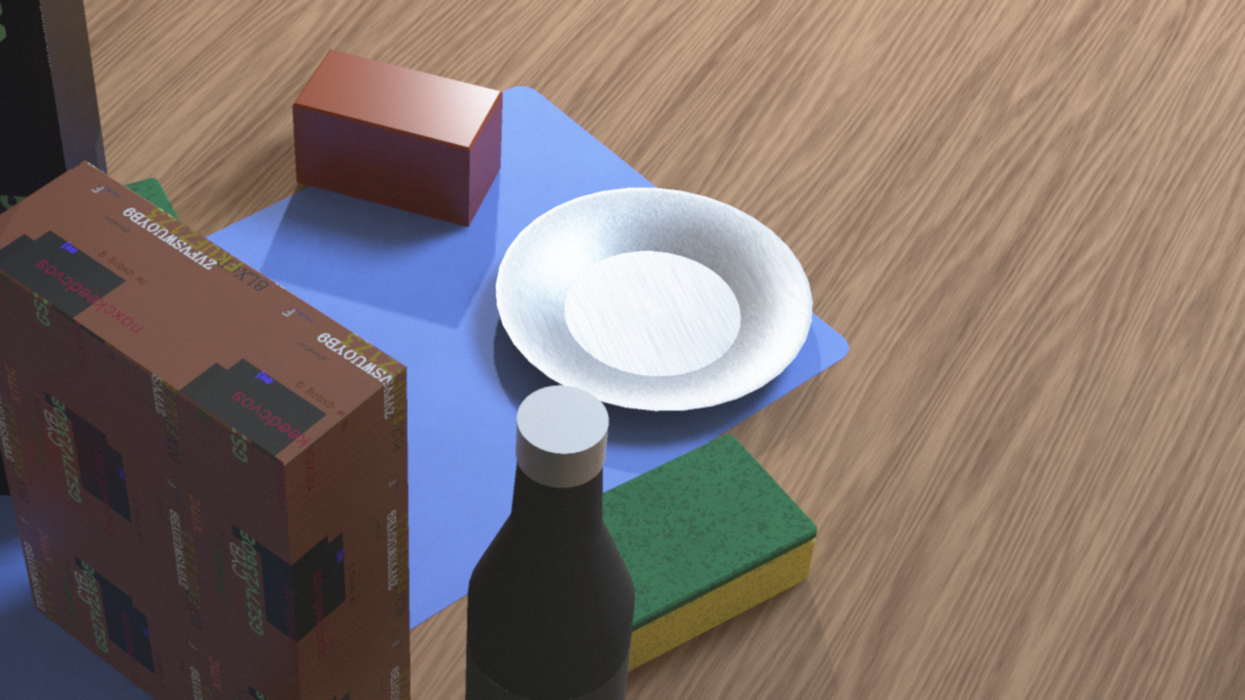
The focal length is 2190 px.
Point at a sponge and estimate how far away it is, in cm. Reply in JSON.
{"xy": [704, 542], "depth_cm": 93.5}
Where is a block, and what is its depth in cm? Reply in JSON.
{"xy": [398, 137], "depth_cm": 108.4}
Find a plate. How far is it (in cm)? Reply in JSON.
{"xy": [654, 298], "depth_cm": 108.1}
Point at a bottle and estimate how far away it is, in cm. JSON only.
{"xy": [552, 568], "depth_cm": 74.4}
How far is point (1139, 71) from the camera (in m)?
1.24
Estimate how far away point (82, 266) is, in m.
0.77
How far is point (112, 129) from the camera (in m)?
1.15
